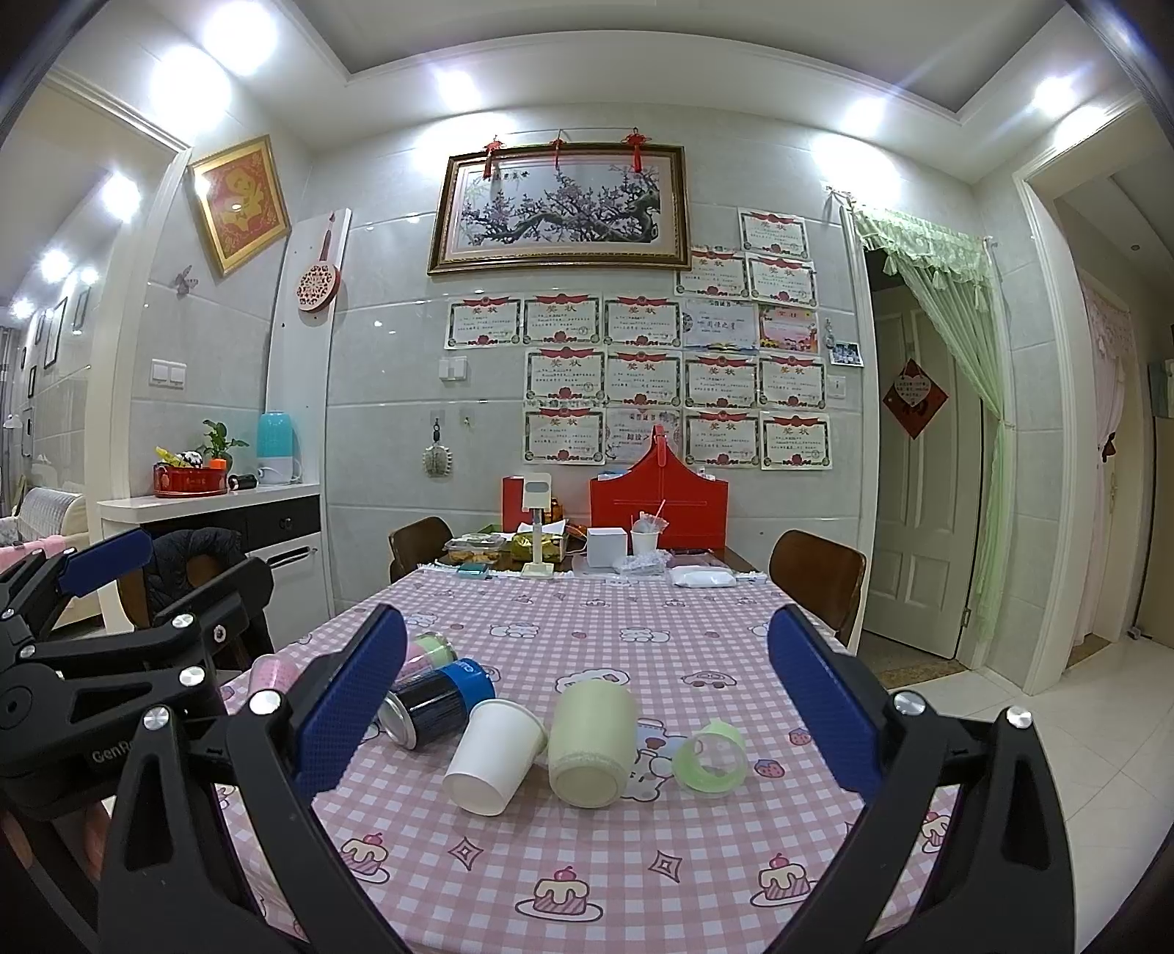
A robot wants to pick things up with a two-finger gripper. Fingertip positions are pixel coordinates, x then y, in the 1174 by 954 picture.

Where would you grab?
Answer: [[544, 737], [643, 743]]

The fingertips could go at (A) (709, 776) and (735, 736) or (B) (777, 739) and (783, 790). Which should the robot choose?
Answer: A

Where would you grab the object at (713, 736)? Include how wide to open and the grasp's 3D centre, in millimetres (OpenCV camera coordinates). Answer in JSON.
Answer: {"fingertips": [[678, 740], [765, 771]], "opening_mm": 89, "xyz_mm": [117, 238, 327]}

